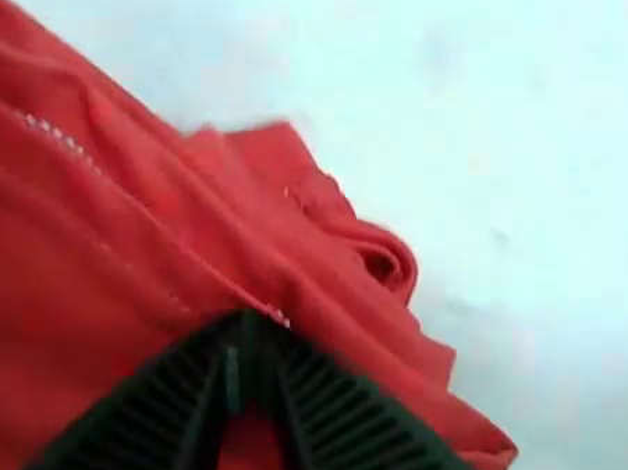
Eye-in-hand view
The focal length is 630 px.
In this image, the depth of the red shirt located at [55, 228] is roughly 12.0 centimeters.
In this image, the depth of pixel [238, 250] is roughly 12.6 centimeters.
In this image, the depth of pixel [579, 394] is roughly 15.4 centimeters.
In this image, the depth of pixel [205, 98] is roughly 13.3 centimeters.
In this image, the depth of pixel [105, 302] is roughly 12.4 centimeters.
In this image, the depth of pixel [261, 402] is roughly 12.3 centimeters.
